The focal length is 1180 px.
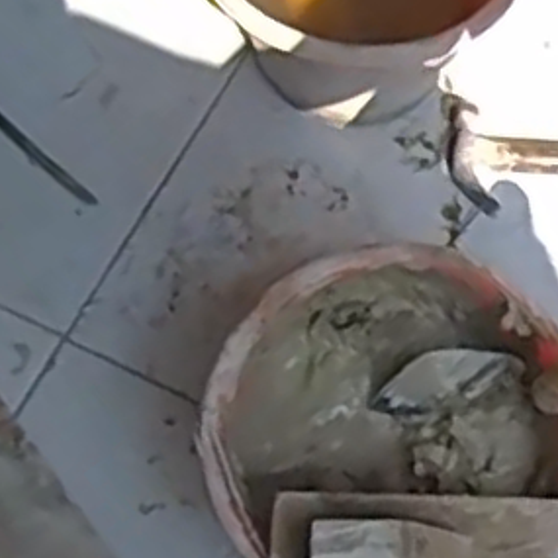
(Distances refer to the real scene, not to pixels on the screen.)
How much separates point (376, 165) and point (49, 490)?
37.4cm

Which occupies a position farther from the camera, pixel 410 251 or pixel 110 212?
pixel 110 212

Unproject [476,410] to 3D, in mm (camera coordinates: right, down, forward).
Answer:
(135, 89, 807)

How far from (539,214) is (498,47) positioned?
6.44 inches

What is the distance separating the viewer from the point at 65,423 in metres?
0.921

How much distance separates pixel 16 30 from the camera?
1094mm

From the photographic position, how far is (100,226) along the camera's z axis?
989mm

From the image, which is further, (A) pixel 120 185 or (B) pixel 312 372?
(A) pixel 120 185

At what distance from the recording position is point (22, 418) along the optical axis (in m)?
0.919

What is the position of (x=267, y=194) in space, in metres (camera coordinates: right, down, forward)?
(-0.010, -0.071, 0.994)

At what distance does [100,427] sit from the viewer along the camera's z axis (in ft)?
3.022

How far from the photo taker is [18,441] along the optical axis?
2.980 feet

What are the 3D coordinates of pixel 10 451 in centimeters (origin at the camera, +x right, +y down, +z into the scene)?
(-19.8, 12.7, 90.3)

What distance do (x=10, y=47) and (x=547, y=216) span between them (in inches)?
19.99

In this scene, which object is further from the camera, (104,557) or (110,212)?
(110,212)

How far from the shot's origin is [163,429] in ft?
3.030

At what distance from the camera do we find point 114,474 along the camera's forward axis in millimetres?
902

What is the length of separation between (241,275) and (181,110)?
17.1 cm

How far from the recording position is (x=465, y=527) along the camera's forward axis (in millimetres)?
710

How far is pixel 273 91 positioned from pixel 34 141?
210 mm

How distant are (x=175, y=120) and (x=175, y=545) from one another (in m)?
0.365
